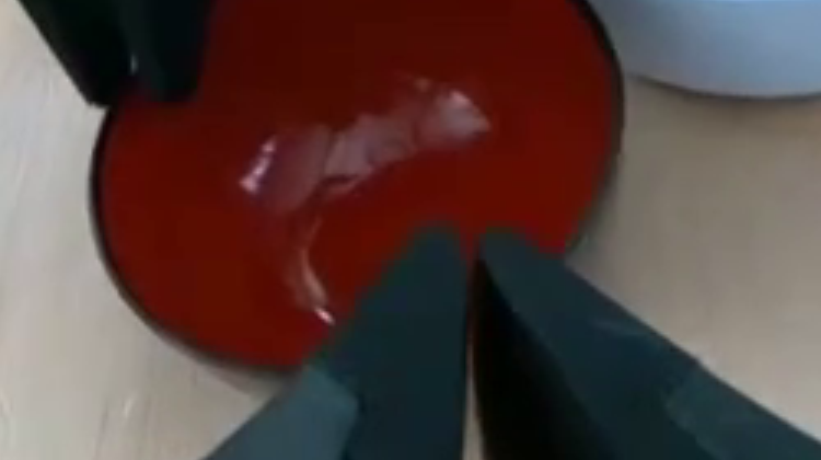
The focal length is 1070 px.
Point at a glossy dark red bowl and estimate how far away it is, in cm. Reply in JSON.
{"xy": [402, 110], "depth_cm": 26.4}
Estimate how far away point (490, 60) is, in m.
0.253
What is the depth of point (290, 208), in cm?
26.0
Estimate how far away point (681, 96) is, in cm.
29.1
